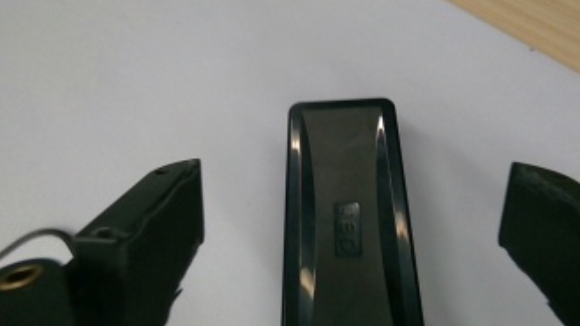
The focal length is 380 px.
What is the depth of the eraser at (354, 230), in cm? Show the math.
True size: about 4.6 cm
Endpoints: (286, 230), (409, 230)
Apparent size = 409 - 286 = 123 px
Depth = focal length * true size / apparent size = 380 * 4.6 / 123 = 14.2 cm
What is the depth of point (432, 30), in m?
0.228
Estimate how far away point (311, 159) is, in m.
0.159
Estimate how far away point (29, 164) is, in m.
0.207
